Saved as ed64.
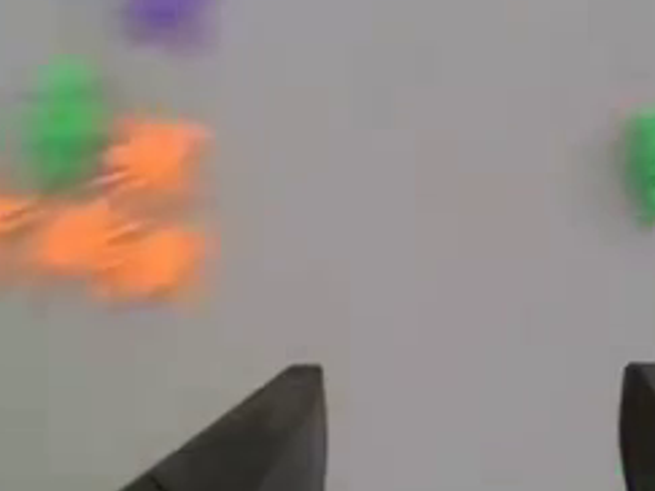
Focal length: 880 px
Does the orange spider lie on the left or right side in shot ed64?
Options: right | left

left

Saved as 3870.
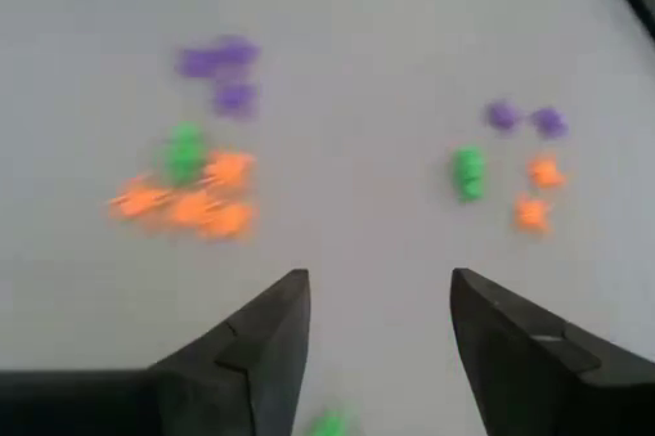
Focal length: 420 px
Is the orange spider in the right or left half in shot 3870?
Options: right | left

left

